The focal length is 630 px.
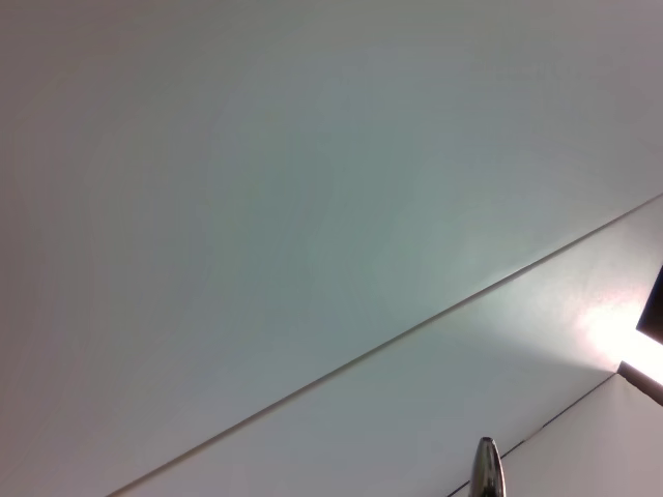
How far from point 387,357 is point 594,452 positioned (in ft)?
1.693

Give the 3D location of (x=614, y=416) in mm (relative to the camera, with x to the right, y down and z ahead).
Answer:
(450, 257, 988)

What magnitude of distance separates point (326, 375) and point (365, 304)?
0.073 m

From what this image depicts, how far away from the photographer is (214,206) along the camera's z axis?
0.394 metres

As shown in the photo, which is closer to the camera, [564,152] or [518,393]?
[564,152]

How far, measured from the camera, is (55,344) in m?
0.376

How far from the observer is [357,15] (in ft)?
1.268

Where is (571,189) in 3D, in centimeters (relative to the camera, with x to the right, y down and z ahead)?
(25.0, -6.2, 64.5)

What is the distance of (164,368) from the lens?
434 mm

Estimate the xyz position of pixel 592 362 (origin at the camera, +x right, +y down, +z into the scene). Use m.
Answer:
(0.399, 0.167, 0.950)

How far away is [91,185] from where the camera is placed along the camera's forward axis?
343 millimetres

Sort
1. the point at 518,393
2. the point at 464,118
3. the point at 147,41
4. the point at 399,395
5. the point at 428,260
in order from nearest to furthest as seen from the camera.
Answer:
the point at 147,41 → the point at 464,118 → the point at 428,260 → the point at 399,395 → the point at 518,393

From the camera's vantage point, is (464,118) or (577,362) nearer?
(464,118)

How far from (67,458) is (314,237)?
0.731 ft

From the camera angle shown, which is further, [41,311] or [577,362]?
[577,362]

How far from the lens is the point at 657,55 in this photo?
2.009 ft

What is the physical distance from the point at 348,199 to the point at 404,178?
5.3cm

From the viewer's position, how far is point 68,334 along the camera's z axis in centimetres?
37.8

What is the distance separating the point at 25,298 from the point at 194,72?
0.155 metres

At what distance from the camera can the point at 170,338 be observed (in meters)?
0.424

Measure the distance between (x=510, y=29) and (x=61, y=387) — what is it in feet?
1.300

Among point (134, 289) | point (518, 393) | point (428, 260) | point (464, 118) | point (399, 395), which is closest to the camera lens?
point (134, 289)

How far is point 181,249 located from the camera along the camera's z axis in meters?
0.395
